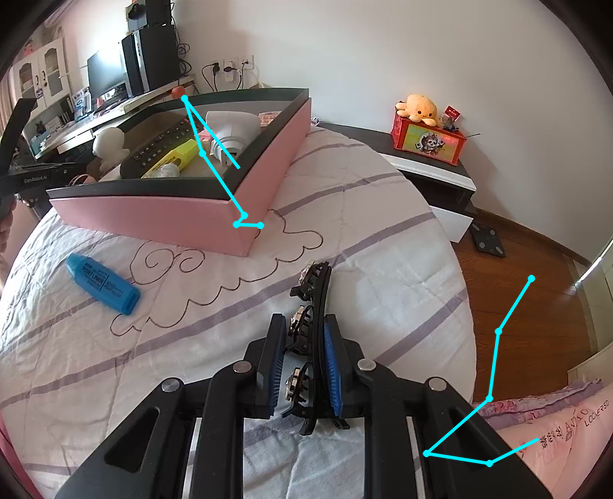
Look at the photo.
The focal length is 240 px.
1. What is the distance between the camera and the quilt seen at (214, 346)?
11.5 cm
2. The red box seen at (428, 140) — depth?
84.1 cm
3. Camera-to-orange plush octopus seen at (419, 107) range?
74.8 cm
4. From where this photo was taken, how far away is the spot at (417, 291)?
13.4 cm
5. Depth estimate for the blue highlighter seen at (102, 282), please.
12.5 cm
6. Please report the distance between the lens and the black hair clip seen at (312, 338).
10.4 cm
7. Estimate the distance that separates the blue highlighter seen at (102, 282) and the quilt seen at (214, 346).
10.3 cm
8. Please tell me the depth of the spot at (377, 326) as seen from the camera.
12.1 cm
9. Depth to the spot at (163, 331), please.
11.8 cm
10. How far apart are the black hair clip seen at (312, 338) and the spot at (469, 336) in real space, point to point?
10.1 cm
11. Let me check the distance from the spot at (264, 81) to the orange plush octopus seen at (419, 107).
77.4 cm
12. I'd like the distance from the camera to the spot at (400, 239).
16.0 cm
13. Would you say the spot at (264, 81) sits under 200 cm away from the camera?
yep
